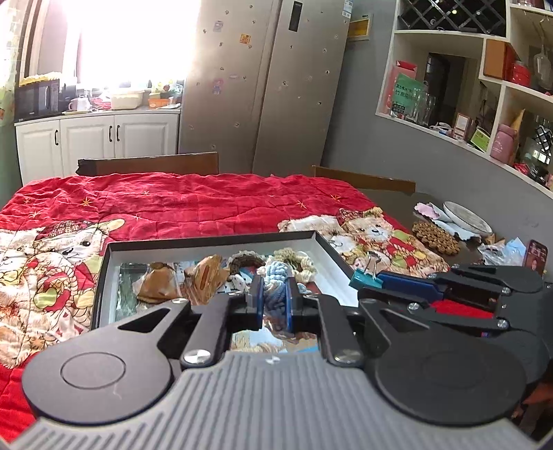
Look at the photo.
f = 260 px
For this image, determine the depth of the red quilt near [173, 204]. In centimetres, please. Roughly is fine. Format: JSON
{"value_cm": 48}
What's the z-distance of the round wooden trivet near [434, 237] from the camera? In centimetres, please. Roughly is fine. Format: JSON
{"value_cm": 58}
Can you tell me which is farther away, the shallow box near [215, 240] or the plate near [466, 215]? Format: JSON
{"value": "plate"}
